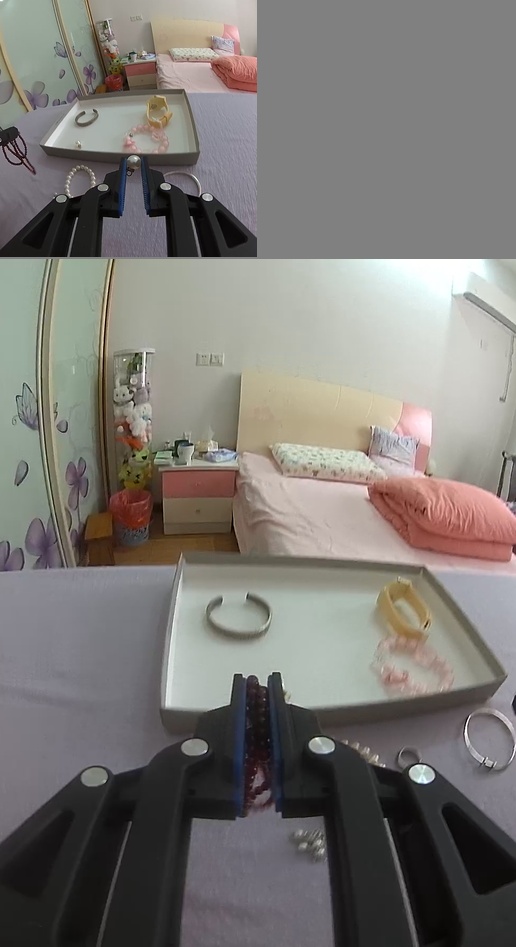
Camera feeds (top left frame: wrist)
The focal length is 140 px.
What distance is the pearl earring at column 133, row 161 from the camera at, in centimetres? About 12.3 centimetres.
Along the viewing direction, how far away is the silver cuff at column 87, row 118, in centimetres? About 36.3 centimetres.
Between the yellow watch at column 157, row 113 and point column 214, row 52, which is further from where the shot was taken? Point column 214, row 52.
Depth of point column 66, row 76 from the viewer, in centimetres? About 125.2 centimetres.
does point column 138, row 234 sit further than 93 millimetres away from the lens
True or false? True.
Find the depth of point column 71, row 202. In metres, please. About 0.066 metres.
